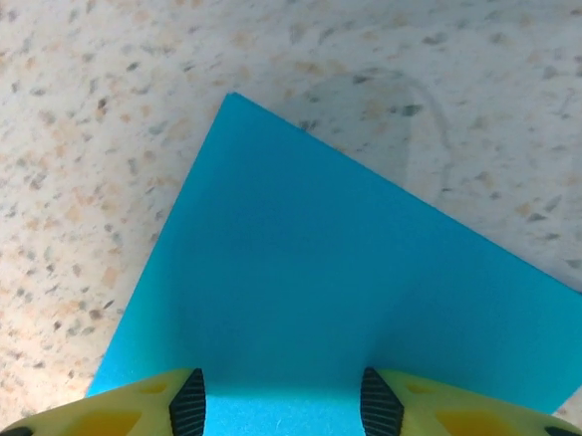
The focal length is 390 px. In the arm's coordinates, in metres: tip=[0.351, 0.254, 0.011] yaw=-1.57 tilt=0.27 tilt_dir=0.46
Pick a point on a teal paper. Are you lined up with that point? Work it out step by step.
Teal paper: at (298, 271)
Where the gripper would land: (285, 382)
Error right in the picture: about 0.004 m
Error up in the picture: about 0.029 m
Picture right, in the arm's axes = (cos(yaw), sin(yaw)) = (cos(-1.57), sin(-1.57)) = (0.001, -1.000)
Picture up, in the arm's axes = (-sin(yaw), cos(yaw)) = (1.000, 0.001)
Move = error right * picture right + error up * picture up = 0.004 * (0.001, -1.000) + 0.029 * (1.000, 0.001) = (0.029, -0.004) m
Target = tip + move = (0.351, 0.254) + (0.029, -0.004) = (0.380, 0.250) m
Length of the move = sqrt(0.029^2 + (-0.004)^2) = 0.029 m
Lined up (within 0.02 m)? 0.029 >= 0.02, so no
